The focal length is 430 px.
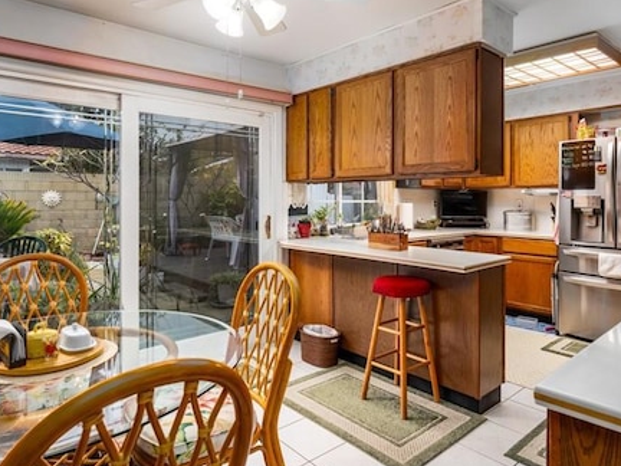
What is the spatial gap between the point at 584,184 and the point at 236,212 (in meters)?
3.04

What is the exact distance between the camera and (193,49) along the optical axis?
10.5 feet

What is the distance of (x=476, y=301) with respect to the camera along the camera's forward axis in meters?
2.51

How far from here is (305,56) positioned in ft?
11.6

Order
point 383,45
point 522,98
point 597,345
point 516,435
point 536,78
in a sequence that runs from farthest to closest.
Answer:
point 522,98 → point 536,78 → point 383,45 → point 516,435 → point 597,345

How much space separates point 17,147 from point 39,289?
90 centimetres

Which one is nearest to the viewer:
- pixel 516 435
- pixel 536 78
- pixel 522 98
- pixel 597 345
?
pixel 597 345

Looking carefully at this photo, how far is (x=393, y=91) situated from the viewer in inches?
118

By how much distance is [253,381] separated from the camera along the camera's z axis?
204 cm

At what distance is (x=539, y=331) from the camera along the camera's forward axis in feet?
13.4

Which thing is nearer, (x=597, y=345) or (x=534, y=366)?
(x=597, y=345)

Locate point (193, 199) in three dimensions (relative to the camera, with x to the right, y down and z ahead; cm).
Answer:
(-91, -27, 339)

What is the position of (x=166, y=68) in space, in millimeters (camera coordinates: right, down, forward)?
(-1044, -1198, 3075)

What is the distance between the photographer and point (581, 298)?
3.76 m

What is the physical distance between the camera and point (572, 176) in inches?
148

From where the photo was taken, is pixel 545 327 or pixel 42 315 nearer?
pixel 42 315

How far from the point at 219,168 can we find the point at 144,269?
3.21 feet

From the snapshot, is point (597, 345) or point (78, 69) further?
point (78, 69)

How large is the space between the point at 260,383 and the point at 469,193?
401cm

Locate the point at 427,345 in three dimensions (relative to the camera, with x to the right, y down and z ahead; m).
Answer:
(0.72, 0.68, 2.66)

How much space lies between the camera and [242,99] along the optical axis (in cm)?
353

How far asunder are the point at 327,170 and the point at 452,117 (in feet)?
3.97

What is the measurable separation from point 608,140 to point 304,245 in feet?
8.90
